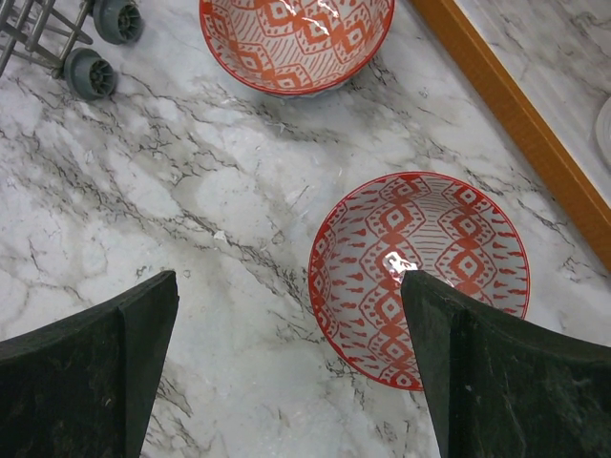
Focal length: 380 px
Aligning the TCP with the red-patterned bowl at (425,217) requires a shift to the right.
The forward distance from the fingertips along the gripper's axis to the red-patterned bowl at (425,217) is 78 millimeters.
